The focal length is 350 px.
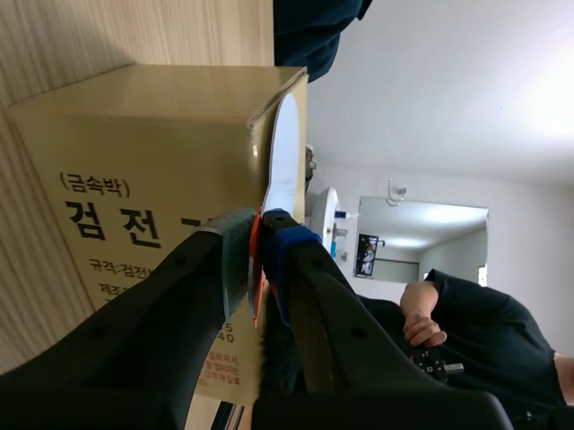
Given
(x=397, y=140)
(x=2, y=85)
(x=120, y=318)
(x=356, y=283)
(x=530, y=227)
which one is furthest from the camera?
(x=356, y=283)

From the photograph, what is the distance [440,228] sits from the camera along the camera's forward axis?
2.759m

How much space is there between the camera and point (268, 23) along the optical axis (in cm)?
46.8

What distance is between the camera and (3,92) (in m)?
0.139

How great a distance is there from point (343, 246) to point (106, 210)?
96.52 inches

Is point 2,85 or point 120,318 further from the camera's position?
point 2,85

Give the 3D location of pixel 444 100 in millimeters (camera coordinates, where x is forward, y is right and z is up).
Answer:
(1588, 693, 513)

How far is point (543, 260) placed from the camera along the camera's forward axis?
224.8cm

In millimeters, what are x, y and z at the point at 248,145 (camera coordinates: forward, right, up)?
(121, -15, 23)

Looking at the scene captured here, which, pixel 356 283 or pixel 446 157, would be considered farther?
pixel 356 283

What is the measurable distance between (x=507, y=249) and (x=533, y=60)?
1419mm

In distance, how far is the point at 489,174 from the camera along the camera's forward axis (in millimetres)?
2242

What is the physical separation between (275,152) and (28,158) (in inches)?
4.23

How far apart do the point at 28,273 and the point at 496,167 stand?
243.5cm

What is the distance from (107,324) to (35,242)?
12.8 centimetres

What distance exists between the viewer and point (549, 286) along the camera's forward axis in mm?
2222

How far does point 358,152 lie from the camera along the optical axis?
227.5 cm

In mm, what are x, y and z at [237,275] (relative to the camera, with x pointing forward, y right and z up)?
(109, -17, -19)

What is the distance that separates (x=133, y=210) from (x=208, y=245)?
0.072m

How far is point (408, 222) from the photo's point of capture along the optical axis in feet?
9.076

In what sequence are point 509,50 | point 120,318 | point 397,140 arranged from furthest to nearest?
point 397,140 → point 509,50 → point 120,318

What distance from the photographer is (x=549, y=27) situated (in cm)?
111.8

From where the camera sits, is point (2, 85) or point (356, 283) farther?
point (356, 283)
